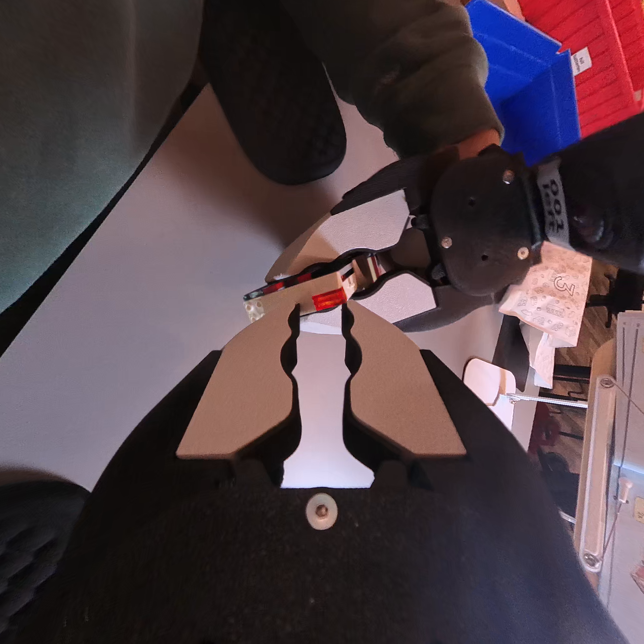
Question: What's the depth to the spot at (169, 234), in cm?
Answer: It's 22.8 centimetres away.

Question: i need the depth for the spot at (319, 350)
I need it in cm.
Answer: It's about 30.2 centimetres away.

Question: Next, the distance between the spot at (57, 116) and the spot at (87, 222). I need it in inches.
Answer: About 2.7 inches, straight-line.

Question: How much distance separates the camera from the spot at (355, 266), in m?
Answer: Its depth is about 0.166 metres.

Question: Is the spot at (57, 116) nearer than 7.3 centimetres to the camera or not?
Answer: no

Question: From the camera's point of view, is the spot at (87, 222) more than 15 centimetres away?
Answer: yes

